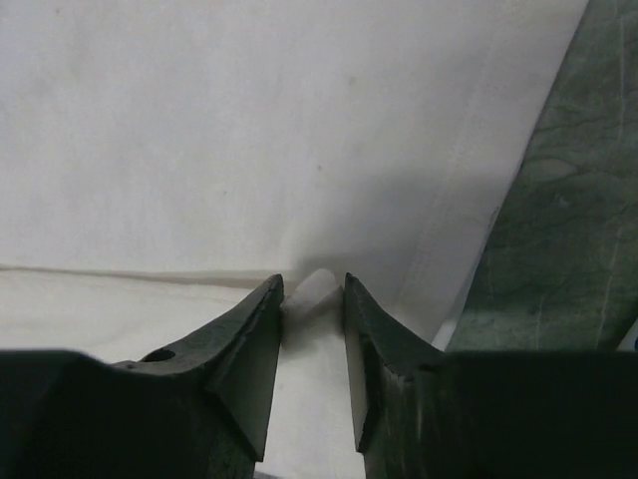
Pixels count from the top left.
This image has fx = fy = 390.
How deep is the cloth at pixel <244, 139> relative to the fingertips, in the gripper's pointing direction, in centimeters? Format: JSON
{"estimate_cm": 3.7}
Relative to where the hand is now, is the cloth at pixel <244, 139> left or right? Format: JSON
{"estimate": "left"}
